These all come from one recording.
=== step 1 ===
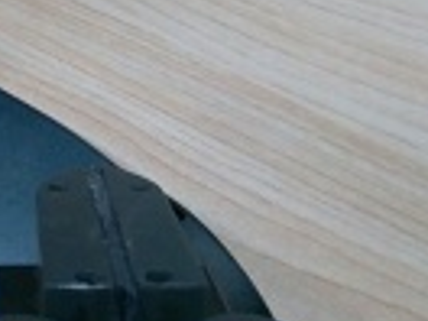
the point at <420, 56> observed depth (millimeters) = 169
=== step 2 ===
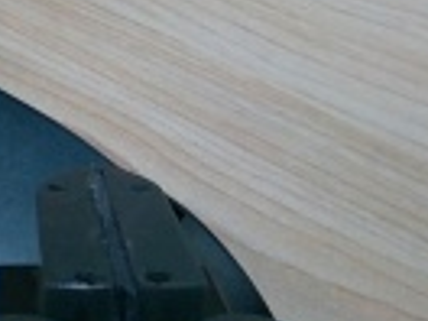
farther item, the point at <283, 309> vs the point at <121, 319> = point at <283, 309>
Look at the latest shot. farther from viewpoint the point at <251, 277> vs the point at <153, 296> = point at <251, 277>
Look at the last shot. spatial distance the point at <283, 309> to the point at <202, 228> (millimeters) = 20
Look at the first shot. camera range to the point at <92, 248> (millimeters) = 83
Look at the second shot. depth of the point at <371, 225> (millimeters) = 140
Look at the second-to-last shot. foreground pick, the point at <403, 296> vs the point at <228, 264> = point at <228, 264>
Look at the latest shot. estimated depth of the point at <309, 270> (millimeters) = 133
